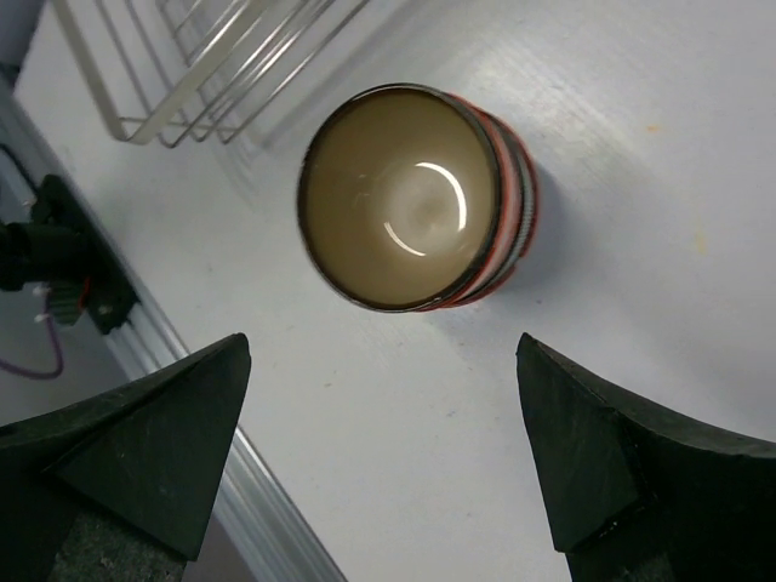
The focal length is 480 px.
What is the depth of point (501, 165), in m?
0.213
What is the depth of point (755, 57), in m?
0.250
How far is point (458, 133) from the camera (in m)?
0.233
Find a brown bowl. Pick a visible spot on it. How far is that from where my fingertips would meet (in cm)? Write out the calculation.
Where the fingertips would meet: at (380, 348), depth ≈ 14.9 cm
Brown bowl: at (416, 203), depth ≈ 28.4 cm
Ahead = object depth - fingertip depth = 28.4 - 14.9 = 13.5 cm
Right of the fingertips ≈ 1.7 cm
Down from the fingertips ≈ -7.0 cm
Total distance = √(ahead² + right² + down²) = √(13.5² + 1.7² + (-7.0)²) = 15.3 cm
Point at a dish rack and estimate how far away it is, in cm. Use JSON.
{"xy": [187, 93], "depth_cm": 30.3}
